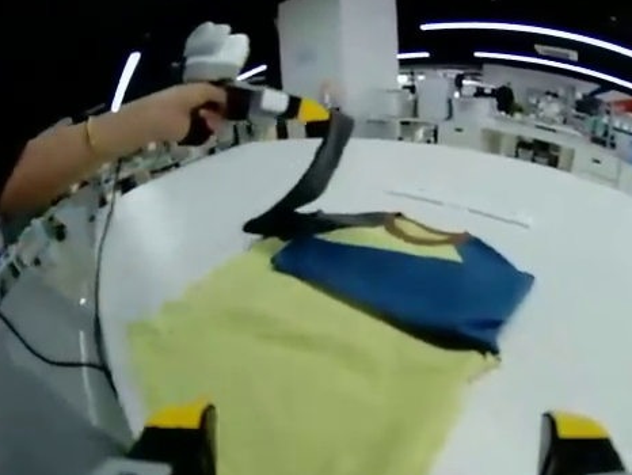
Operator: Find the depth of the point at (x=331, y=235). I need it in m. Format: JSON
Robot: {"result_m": 0.411}
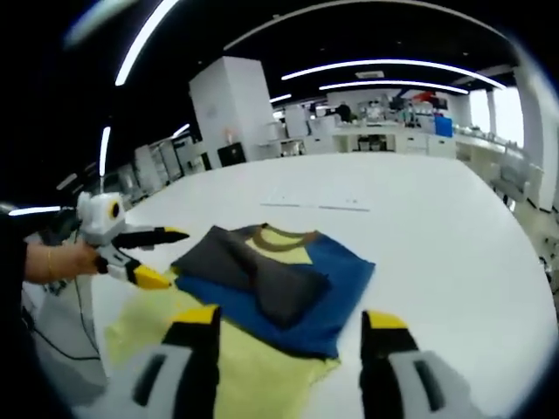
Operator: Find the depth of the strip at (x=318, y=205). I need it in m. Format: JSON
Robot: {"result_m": 0.432}
